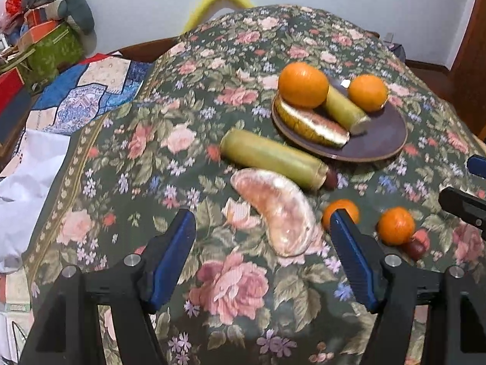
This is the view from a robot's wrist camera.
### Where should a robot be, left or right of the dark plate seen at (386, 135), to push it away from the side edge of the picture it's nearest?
Right.

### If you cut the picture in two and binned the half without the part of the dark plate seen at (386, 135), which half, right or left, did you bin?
Left.

